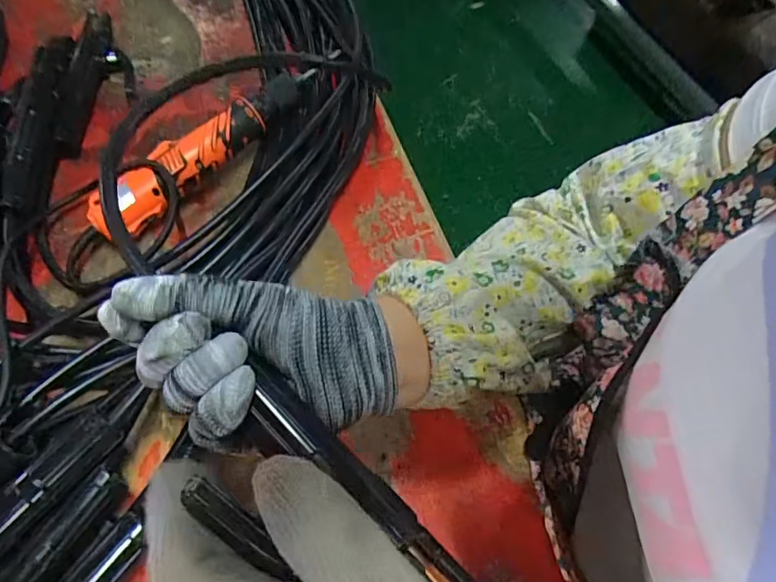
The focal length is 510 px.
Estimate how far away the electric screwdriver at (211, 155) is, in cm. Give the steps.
Opposite edges: (95, 228), (316, 69)
Real size across the view ≈ 25.4 cm
Apparent size = √((316 - 95)² + (228 - 69)²) = 272 px
Depth = focal length × real size / apparent size = 510 × 25.4 / 272 = 47.6 cm
